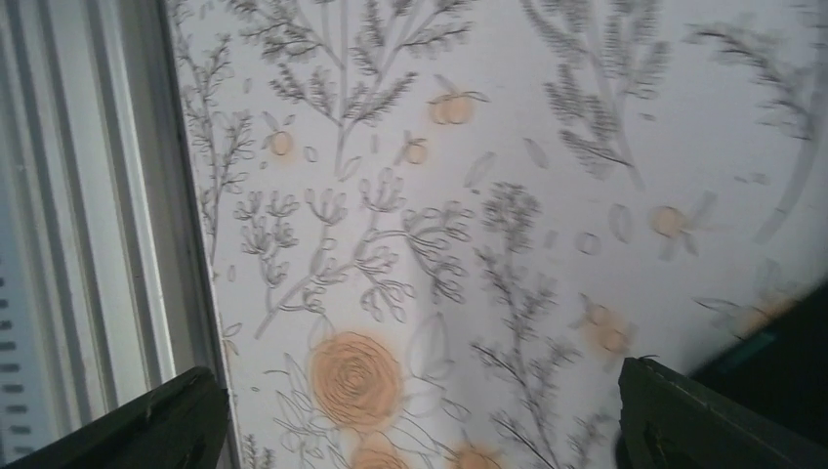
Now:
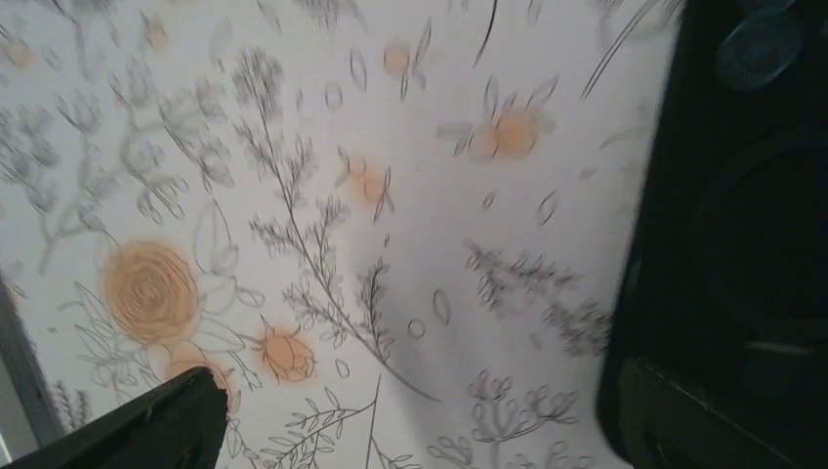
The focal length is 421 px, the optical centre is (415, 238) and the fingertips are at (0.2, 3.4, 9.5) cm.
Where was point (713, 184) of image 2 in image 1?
out of view
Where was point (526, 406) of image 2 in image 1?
out of view
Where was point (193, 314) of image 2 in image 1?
[394, 410]
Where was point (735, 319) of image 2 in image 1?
out of view
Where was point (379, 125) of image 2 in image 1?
[632, 280]
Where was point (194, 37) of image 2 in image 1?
[453, 163]
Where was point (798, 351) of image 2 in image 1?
out of view
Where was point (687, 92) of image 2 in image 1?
out of view
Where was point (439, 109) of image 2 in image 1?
[706, 278]
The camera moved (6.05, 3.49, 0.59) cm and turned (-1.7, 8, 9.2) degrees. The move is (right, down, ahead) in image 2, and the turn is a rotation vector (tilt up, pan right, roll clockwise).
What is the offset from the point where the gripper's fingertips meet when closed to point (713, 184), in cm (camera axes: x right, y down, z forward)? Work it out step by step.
Same point in image 1: out of view, so can't triangulate
Depth by eye ≈ 10.8 cm
Right of the camera = (x - centre x) × depth / focal length = (713 - 415) × 10.8 / 421 = 7.6 cm
Down from the camera = (y - centre y) × depth / focal length = (184 - 238) × 10.8 / 421 = -1.4 cm
From the fingertips = (right, down, depth) - fingertips = (7.6, -1.4, 10.8) - (0.2, 3.4, 9.5) = (7.4, -4.8, 1.3) cm
Would the fingertips close on that exact spot? no
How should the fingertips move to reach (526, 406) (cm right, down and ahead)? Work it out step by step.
Same point in image 1: out of view, so can't triangulate
Depth by eye ≈ 13.7 cm
Right of the camera = (x - centre x) × depth / focal length = (526 - 415) × 13.7 / 421 = 3.6 cm
Down from the camera = (y - centre y) × depth / focal length = (406 - 238) × 13.7 / 421 = 5.5 cm
From the fingertips = (right, down, depth) - fingertips = (3.6, 5.5, 13.7) - (0.2, 3.4, 9.5) = (3.4, 2.1, 4.2) cm
Would the fingertips close on that exact spot? no
